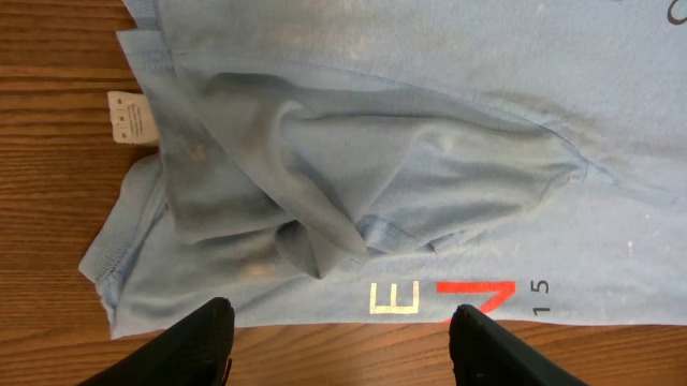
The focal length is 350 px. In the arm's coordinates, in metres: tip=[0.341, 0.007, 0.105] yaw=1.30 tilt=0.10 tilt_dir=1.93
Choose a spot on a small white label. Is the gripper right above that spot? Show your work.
Small white label: at (134, 129)
Going straight down, the gripper lands at: (328, 183)
Error right in the image: about -0.100 m
Error up in the image: about 0.029 m
Image right, in the arm's axes = (cos(yaw), sin(yaw)) = (cos(1.30), sin(1.30)) = (0.267, 0.964)
Image up, in the arm's axes = (-sin(yaw), cos(yaw)) = (-0.964, 0.267)
Move = error right * image right + error up * image up = -0.100 * (0.267, 0.964) + 0.029 * (-0.964, 0.267) = (-0.055, -0.089) m
Target = tip + move = (0.341, 0.007) + (-0.055, -0.089) = (0.286, -0.082) m
Length of the move = sqrt((-0.055)^2 + (-0.089)^2) = 0.105 m
Lined up (within 0.02 m)? 0.105 >= 0.02, so no
